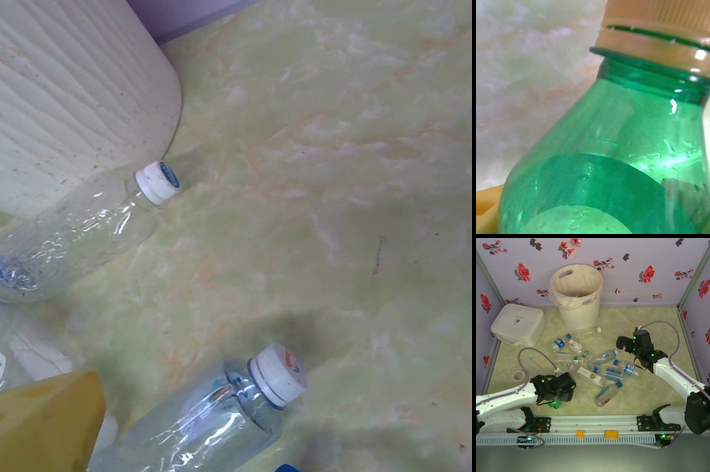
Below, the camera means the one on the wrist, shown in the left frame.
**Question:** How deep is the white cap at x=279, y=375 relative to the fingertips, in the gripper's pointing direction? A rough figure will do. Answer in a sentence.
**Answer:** Projected onto the approach axis, the distance from the fingertips to the white cap at x=279, y=375 comes to 9 centimetres.

